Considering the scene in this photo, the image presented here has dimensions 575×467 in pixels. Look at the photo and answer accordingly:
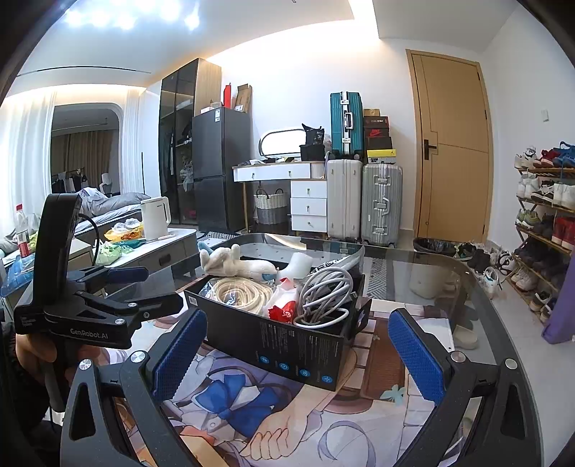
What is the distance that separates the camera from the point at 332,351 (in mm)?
161

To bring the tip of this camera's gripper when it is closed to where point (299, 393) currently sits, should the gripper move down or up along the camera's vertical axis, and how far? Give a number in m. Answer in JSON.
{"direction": "down", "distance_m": 0.101}

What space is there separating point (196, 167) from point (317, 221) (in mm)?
1564

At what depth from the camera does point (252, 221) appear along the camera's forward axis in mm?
2519

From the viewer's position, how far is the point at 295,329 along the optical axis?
6.63 inches

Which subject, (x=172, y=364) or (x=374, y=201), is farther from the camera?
(x=374, y=201)

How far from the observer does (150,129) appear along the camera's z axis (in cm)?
237.4

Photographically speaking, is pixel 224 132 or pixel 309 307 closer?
pixel 309 307

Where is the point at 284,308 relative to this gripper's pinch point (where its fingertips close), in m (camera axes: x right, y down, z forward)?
(-0.014, 0.018, 0.069)

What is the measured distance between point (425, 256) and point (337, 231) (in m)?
1.448

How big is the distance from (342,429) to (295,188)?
6.546 ft

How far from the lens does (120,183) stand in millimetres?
2696

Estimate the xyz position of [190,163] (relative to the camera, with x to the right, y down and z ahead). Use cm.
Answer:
(-138.2, -108.9, 244.0)

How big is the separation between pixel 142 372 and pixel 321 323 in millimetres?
156

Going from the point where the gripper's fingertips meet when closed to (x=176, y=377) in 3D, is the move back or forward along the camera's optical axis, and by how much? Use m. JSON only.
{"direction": "back", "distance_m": 0.064}

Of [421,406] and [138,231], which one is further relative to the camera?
[138,231]

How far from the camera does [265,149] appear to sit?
233.8 cm

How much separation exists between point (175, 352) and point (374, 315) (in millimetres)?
280

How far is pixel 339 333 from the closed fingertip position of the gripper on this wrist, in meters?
0.062

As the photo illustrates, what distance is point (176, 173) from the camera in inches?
99.47

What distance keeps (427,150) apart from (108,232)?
2811 mm

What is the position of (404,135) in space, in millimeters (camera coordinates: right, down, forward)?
(1081, -1166, 1860)

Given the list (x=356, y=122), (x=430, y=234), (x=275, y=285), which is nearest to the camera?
(x=275, y=285)

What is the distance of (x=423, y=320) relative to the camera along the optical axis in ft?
0.890

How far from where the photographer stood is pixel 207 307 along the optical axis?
0.207 m

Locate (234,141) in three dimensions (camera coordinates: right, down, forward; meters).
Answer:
(-0.713, -1.201, 2.195)

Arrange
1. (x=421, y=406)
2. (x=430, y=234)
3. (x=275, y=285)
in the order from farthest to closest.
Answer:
(x=430, y=234) > (x=275, y=285) > (x=421, y=406)
